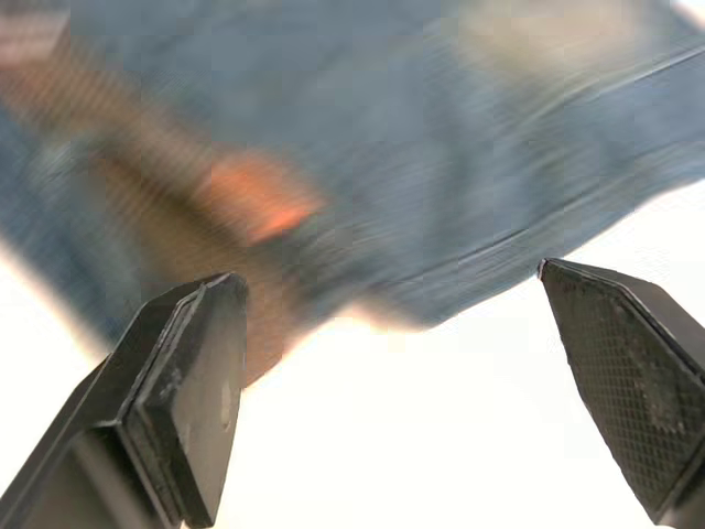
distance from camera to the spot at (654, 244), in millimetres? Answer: 228 mm
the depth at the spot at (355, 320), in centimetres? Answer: 18.3 cm
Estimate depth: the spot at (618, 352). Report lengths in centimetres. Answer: 7.3 cm
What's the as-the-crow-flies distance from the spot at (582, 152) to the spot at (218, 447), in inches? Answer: 10.2 in
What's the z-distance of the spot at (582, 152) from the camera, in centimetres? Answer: 25.4 cm
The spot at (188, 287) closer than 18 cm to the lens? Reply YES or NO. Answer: YES
